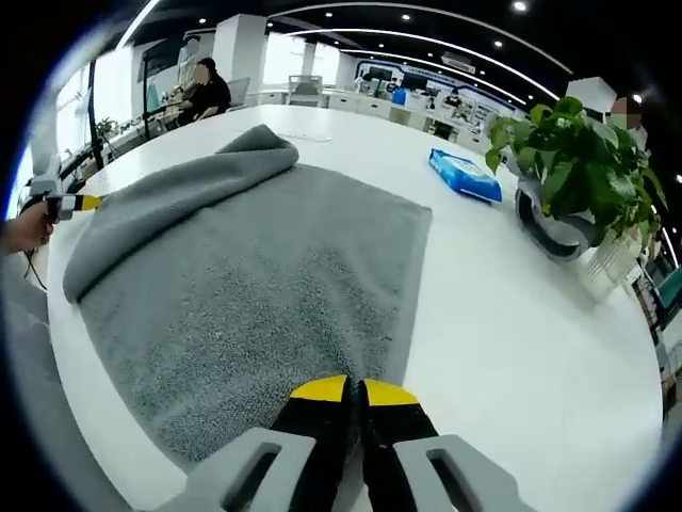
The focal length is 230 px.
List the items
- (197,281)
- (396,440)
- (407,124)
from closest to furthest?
1. (396,440)
2. (197,281)
3. (407,124)

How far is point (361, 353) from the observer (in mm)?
122

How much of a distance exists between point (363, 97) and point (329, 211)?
2649 mm

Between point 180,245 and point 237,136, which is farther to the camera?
point 237,136

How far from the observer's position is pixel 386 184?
30.5 centimetres

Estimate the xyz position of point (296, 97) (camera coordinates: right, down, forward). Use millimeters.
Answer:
(-671, -2176, 2118)

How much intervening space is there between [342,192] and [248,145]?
159 millimetres

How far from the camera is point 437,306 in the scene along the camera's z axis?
16.6 centimetres

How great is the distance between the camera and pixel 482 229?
269 mm

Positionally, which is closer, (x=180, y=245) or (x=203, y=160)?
(x=180, y=245)

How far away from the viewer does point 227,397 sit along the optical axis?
0.289 ft

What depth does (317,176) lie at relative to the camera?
10.64 inches

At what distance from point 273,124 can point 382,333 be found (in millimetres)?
646

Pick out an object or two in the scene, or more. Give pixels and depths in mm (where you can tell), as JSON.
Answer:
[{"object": "potted plant", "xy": [575, 171]}, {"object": "raised hump", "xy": [261, 144], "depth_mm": 262}, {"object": "blue packet", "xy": [464, 176], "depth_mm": 329}, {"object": "grey towel", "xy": [266, 288], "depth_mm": 139}, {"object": "white table", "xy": [512, 352], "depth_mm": 143}]

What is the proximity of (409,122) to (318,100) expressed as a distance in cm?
133.5

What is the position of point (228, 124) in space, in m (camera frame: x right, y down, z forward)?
(-0.394, -0.478, 0.530)

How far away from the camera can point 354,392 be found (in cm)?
10.5

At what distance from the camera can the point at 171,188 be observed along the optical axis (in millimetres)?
175
